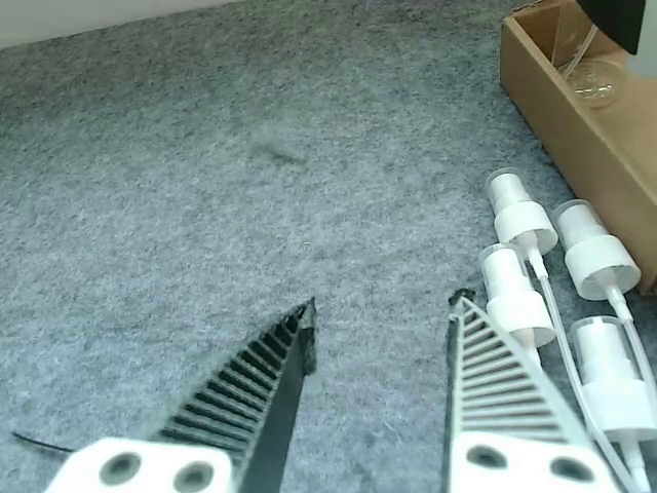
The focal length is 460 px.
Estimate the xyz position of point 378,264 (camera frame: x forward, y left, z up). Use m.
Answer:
(0.224, -0.024, -0.009)

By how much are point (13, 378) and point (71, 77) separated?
250 millimetres

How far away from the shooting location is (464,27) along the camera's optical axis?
12.24 inches

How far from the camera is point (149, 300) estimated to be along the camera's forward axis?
23.9 cm

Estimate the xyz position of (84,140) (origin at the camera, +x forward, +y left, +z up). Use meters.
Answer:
(0.323, 0.169, 0.073)

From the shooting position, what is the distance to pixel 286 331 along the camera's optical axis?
0.390 feet

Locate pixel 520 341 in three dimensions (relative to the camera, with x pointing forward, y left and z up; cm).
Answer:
(17.9, -7.4, -3.7)

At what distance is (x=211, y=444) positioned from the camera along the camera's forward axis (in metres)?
0.09

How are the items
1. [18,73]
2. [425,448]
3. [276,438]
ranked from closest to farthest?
[276,438]
[425,448]
[18,73]

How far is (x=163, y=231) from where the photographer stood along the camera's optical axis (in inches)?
10.36

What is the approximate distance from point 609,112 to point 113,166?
0.29 meters

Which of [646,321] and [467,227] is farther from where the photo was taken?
[467,227]

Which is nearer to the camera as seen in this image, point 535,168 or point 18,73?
point 535,168

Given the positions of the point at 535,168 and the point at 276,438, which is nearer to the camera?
the point at 276,438

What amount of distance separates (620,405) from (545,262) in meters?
0.07

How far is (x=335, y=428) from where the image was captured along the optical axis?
0.613 ft

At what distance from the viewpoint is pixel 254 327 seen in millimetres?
219

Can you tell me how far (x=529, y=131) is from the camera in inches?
9.90

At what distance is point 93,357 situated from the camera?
226 millimetres

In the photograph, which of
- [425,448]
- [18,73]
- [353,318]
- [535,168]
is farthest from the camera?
[18,73]

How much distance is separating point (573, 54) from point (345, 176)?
14.7cm

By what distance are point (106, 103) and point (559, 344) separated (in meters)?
0.33

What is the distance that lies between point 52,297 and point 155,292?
61 millimetres
